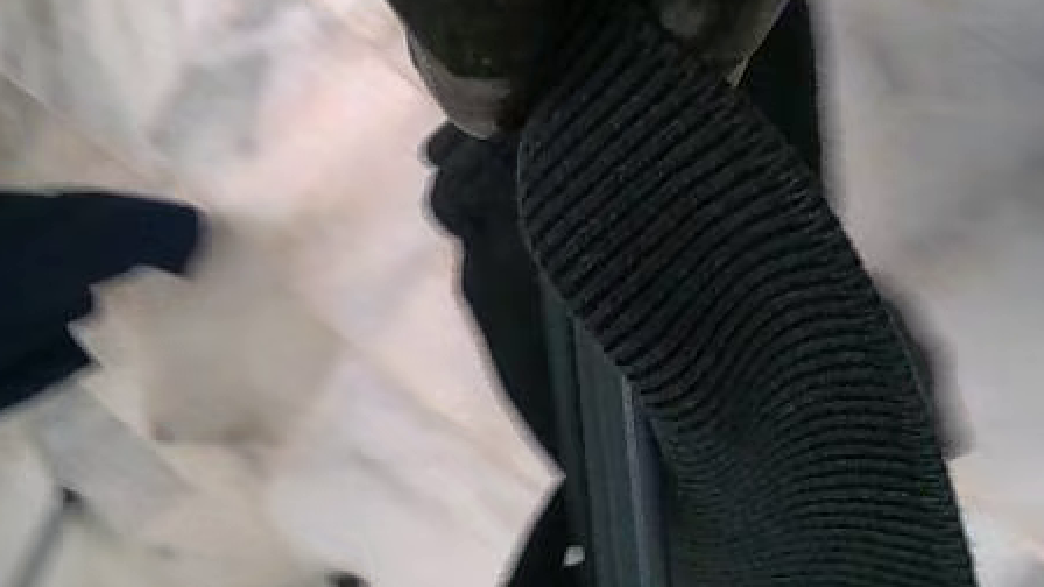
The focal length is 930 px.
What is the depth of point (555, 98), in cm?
7.7
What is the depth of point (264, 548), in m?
1.083
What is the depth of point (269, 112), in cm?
97.6
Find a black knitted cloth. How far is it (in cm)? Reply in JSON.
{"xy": [683, 231], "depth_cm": 7.5}
